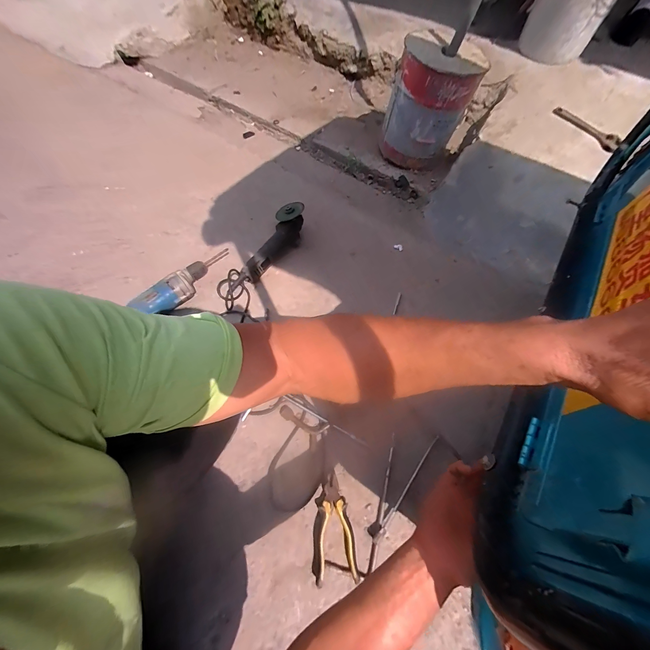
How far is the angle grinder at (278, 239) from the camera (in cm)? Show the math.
Edge pixels: (301, 202), (252, 283)
Actual size across the view ≈ 30.2 cm
Size in pixels = √((301 - 252)² + (283 - 202)²) = 95 px
Focal length ≈ 290 px
Depth = focal length · actual size / size in pixels = 290 · 30.2 / 95 = 92.2 cm
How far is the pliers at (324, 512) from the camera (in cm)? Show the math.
Edge pixels: (334, 471), (352, 577)
Actual size across the view ≈ 21.8 cm
Size in pixels = √((352 - 334)² + (577 - 471)²) = 108 px
Depth = focal length · actual size / size in pixels = 290 · 21.8 / 108 = 58.5 cm
